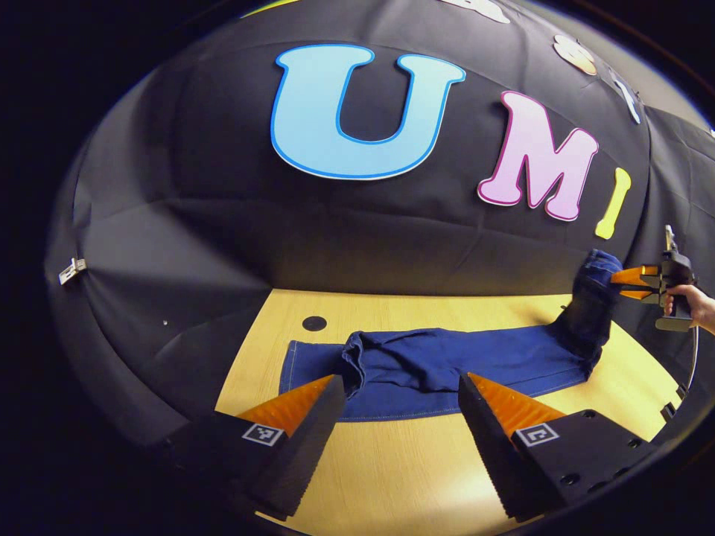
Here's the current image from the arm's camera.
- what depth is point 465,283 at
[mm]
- Looks like 557mm.
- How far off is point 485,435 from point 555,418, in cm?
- Roughly 3.5cm.
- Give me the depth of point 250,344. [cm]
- Maybe 46.4cm.
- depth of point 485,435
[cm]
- The depth is 7.1cm.
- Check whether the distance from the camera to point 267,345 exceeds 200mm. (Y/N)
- Y
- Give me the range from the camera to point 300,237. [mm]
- I'd say 480mm.
